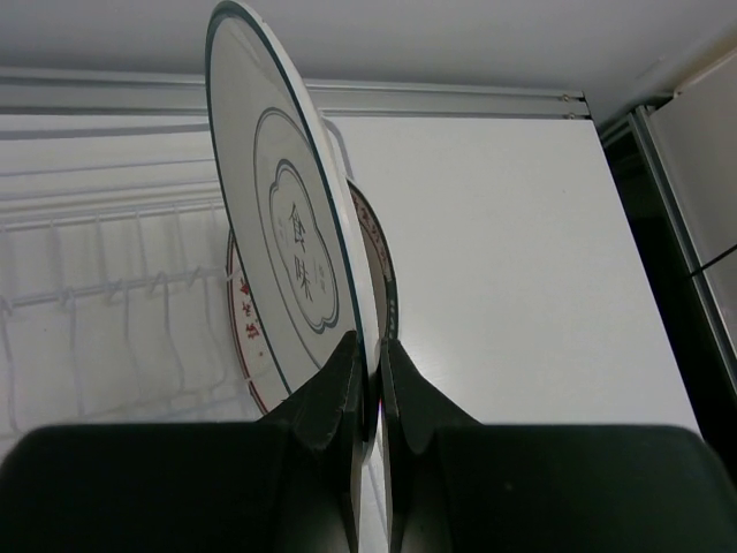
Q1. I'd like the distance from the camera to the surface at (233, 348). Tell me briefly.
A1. About 39.3 cm.

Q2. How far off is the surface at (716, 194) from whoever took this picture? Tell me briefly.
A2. It's 69.1 cm away.

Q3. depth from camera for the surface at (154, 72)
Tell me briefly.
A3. 44.9 cm.

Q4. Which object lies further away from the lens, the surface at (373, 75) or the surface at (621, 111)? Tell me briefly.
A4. the surface at (621, 111)

